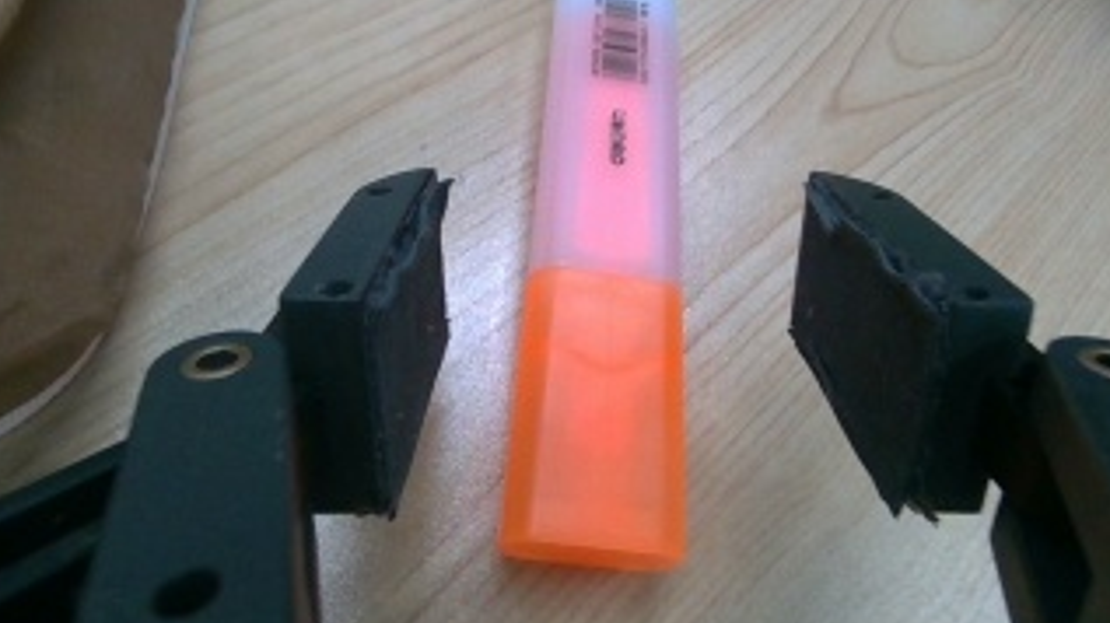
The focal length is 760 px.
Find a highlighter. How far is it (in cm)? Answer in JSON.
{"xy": [597, 456], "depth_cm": 10.0}
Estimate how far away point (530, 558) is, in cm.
9.9
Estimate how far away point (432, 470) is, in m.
0.11
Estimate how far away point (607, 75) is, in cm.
14.0
